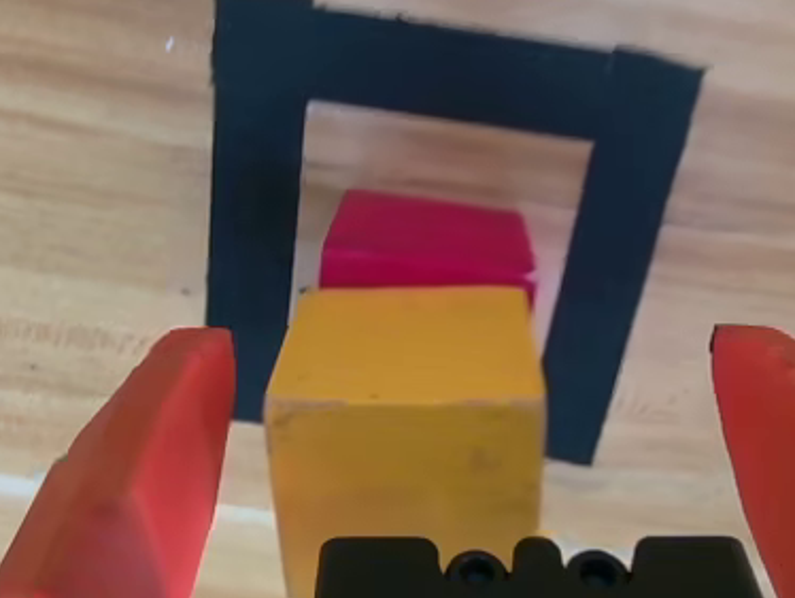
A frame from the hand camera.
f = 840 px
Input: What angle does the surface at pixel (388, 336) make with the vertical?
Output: 3 deg
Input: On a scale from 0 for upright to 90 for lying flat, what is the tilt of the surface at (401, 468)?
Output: 87 deg
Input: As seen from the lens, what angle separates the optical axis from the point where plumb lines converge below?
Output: 24 deg
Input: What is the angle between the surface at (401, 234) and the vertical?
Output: 1 deg
